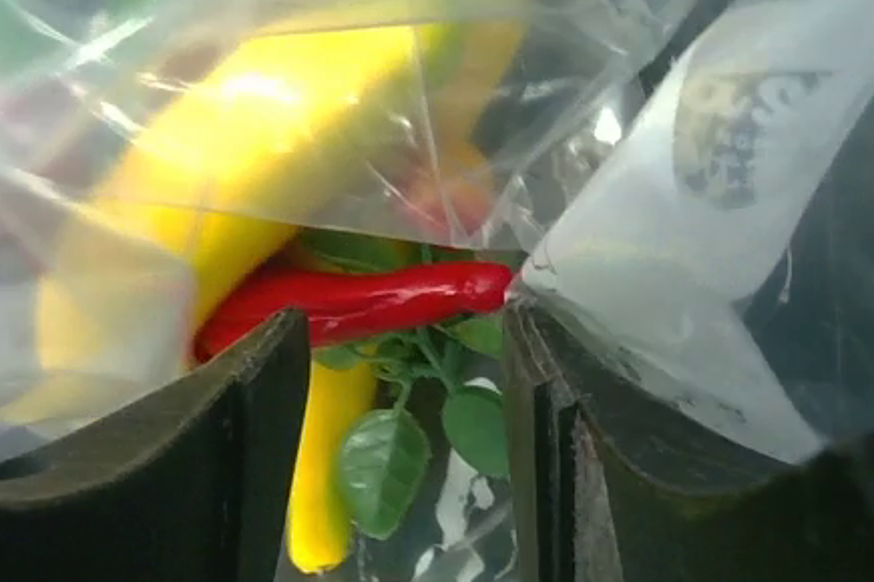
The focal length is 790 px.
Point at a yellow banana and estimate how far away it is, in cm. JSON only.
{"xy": [340, 396], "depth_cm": 20.2}
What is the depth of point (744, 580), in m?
0.05
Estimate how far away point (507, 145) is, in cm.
16.4
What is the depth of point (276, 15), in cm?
14.9
